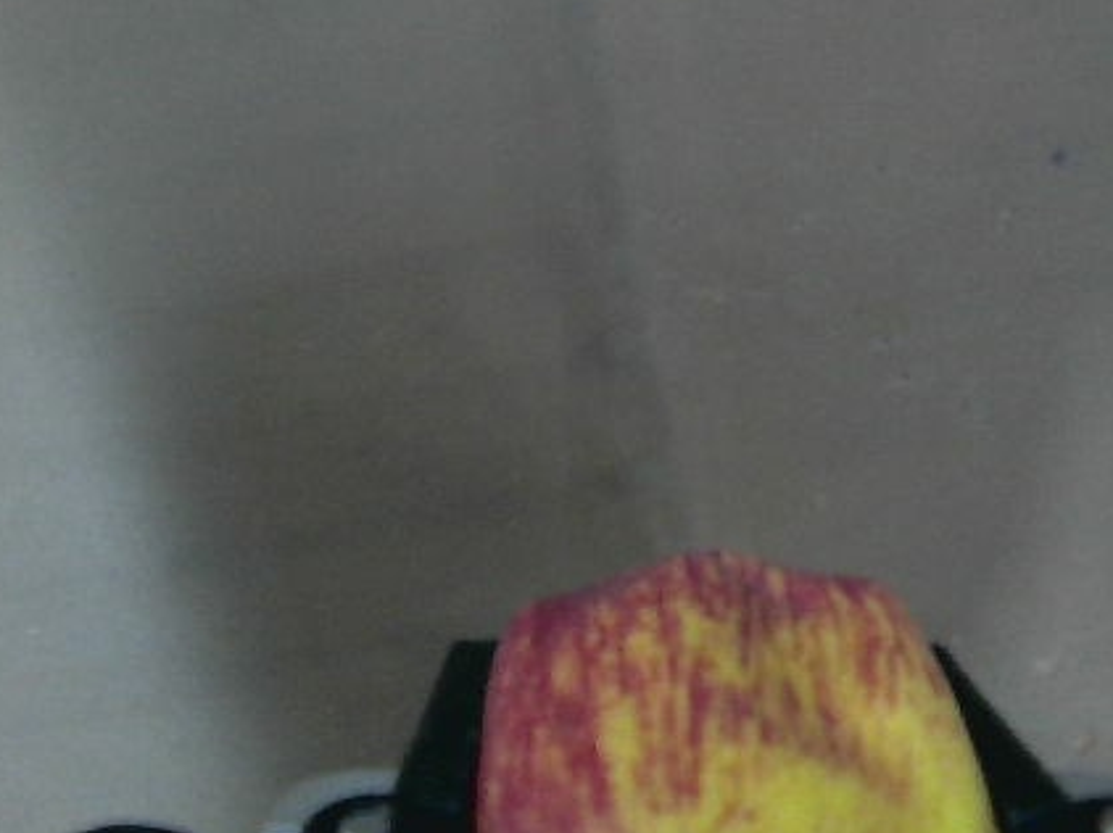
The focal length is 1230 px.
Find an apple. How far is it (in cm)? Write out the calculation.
Location: (726, 760)
Edge pixels: (481, 748), (969, 748)
Span in pixels = 969 - 481 = 488 px
True span ≈ 4.6 cm
Distance from the camera = focal length · true span / span in pixels = 1230 · 4.6 / 488 = 11.6 cm
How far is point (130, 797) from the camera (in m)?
0.214
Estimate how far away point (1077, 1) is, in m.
0.170
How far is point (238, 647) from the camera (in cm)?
20.5
